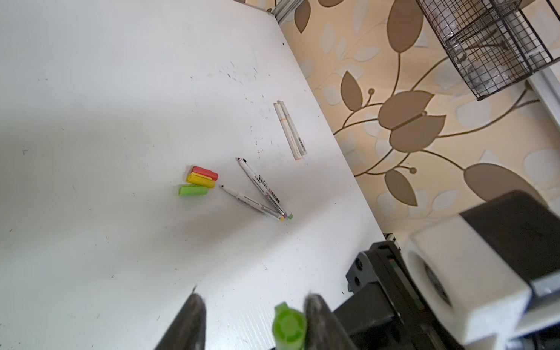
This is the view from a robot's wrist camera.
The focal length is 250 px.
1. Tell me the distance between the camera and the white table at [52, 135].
24.8 centimetres
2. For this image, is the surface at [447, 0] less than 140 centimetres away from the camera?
Yes
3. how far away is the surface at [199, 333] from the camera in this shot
8.5 centimetres
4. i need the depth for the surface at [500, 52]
51.3 centimetres
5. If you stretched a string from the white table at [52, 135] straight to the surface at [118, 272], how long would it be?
15.6 centimetres
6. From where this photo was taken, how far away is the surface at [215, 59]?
49.1 centimetres
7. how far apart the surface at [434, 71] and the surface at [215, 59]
52.8 centimetres
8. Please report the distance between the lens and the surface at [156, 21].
41.1 centimetres
